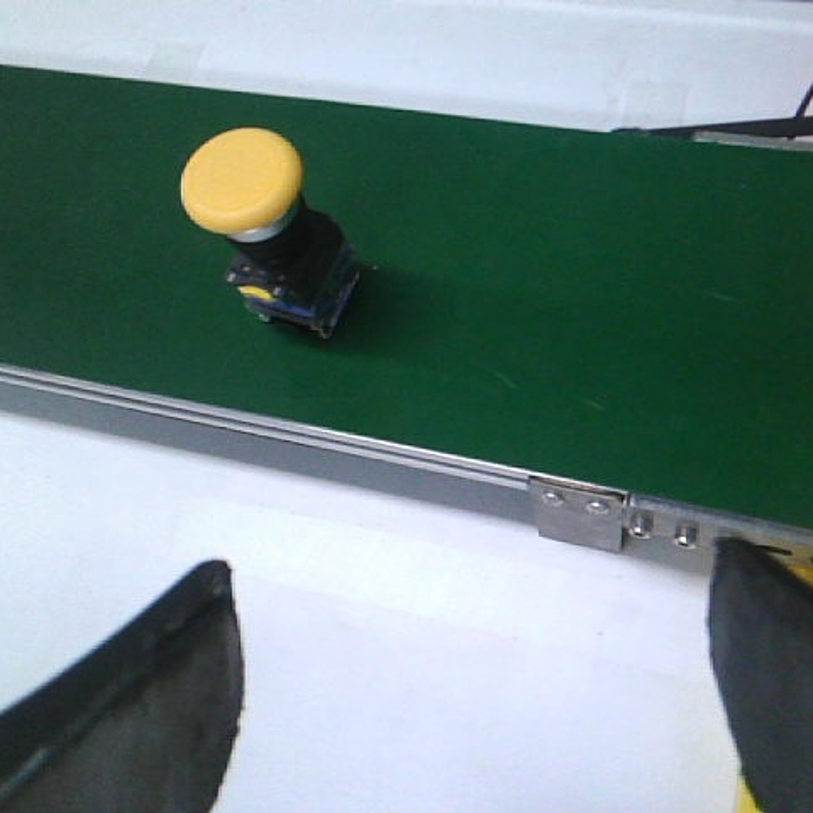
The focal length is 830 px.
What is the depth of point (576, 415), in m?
0.289
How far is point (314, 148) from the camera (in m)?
0.353
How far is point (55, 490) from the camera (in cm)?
38.2
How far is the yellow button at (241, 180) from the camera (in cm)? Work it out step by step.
True span ≈ 3.6 cm
Edges: (182, 180), (302, 180)
Span in the image = 302 - 182 = 120 px
Depth = focal length · true span / span in the image = 830 · 3.6 / 120 = 24.9 cm
